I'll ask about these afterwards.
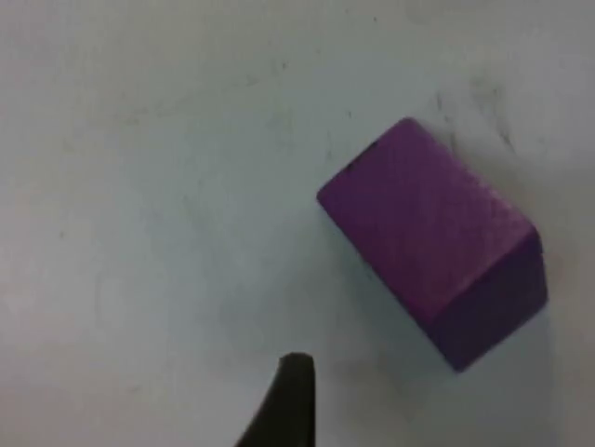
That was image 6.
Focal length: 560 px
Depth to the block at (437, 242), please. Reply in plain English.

The picture puts the block at (437, 242) at a depth of 4.8 inches.

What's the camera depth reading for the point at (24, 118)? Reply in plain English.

From the lens, the point at (24, 118) is about 5.2 inches away.

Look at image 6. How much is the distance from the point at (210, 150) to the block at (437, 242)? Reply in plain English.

Measured in 3D, the distance from the point at (210, 150) to the block at (437, 242) is 2.3 inches.

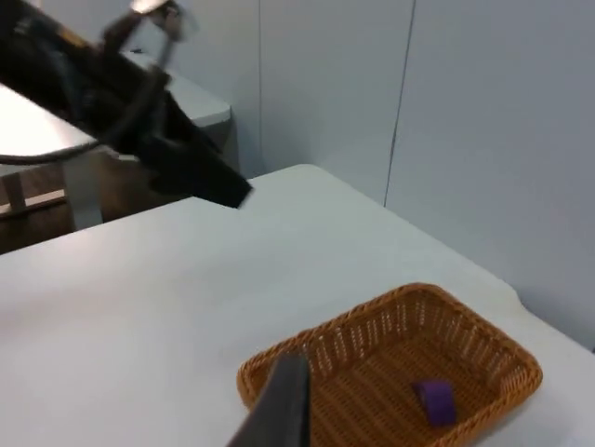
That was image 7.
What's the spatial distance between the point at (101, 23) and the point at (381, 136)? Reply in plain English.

The actual distance between the point at (101, 23) and the point at (381, 136) is close to 32.2 inches.

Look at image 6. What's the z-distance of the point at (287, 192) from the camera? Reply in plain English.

The point at (287, 192) sits 5.5 inches from the camera.

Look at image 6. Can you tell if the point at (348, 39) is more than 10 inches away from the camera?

No

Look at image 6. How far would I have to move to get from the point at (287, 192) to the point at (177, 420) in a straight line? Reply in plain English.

The segment joining the point at (287, 192) and the point at (177, 420) has a length of 2.6 inches.

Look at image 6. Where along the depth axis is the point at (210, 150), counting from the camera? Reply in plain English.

From the lens, the point at (210, 150) is about 5.4 inches away.

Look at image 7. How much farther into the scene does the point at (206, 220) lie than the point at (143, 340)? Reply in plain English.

Along the depth axis, the point at (206, 220) lies beyond the point at (143, 340) by 9.5 inches.

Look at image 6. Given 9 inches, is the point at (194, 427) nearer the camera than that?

Yes

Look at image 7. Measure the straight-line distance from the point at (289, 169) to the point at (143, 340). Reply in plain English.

The direct distance between the point at (289, 169) and the point at (143, 340) works out to 20.6 inches.

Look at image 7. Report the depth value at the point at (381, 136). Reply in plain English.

Looking through the camera, the point at (381, 136) is about 38.3 inches away.

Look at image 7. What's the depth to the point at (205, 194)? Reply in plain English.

Relative to the camera, the point at (205, 194) sits at a depth of 16.5 inches.

